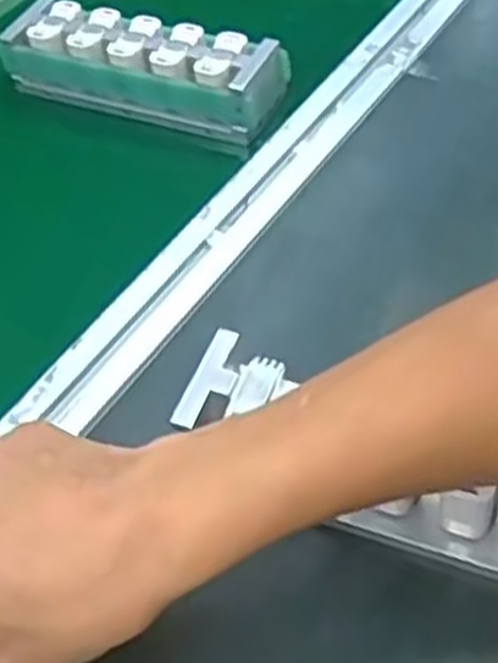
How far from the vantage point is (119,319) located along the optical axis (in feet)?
1.694

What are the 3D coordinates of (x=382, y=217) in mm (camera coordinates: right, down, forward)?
(77, -66, 538)

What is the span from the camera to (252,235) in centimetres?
53.8

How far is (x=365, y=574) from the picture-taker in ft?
1.375

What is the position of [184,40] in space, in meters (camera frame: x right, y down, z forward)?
(-0.042, -0.191, 0.609)

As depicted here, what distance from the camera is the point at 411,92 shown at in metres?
0.592

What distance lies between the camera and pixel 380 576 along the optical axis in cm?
41.7

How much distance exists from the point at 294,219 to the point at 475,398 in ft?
0.836

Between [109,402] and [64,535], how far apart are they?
0.160 meters

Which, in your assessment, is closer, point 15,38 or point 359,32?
point 15,38

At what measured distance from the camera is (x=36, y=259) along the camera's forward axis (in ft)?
2.427

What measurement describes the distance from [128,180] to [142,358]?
224 mm

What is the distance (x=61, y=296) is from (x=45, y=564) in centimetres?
44.1

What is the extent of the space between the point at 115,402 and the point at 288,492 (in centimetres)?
19.0

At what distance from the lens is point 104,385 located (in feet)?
1.606

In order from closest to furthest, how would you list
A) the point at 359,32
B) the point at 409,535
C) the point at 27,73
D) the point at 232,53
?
the point at 409,535
the point at 232,53
the point at 27,73
the point at 359,32

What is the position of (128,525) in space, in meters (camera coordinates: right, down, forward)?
(-0.040, 0.064, 0.322)

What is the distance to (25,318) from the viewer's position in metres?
0.765

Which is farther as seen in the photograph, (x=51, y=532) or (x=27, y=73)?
(x=27, y=73)

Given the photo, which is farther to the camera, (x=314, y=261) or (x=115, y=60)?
(x=115, y=60)

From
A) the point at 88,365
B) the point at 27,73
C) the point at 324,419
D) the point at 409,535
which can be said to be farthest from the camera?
the point at 27,73

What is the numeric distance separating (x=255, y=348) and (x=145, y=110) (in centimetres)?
22.0

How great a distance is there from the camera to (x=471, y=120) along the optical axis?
0.576 meters
